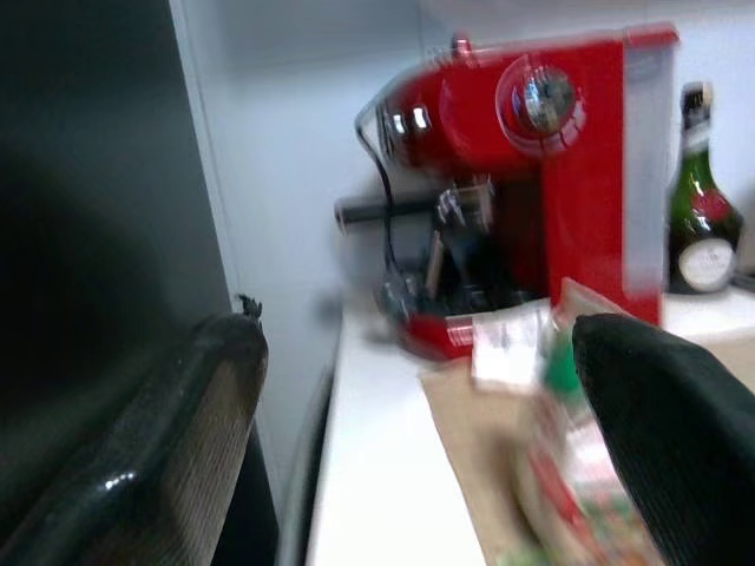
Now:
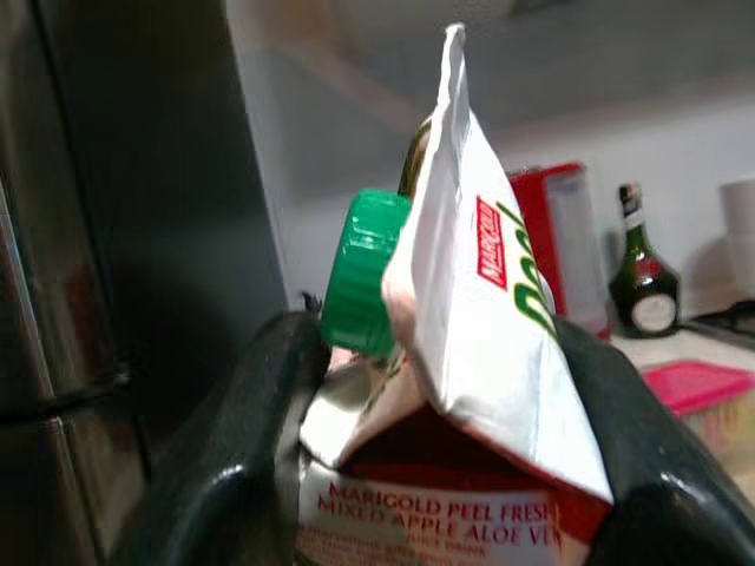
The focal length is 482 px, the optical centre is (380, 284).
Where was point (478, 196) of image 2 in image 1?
moved
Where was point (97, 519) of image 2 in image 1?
out of view
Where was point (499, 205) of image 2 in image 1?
moved
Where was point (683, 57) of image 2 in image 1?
out of view
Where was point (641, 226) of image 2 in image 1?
[707, 148]
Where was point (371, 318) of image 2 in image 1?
moved
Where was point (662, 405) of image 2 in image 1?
on the gripper
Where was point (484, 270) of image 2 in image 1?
moved
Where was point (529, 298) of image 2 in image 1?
moved
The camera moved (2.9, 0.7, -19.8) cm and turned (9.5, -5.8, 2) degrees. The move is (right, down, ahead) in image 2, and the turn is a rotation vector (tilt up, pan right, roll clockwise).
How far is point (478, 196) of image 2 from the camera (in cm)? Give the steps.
In image 1: it moved, so can't triangulate
Depth by eye ~ 7.8 cm
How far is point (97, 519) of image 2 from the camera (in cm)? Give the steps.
In image 1: out of view, so can't triangulate
Depth by eye ~ 29.8 cm
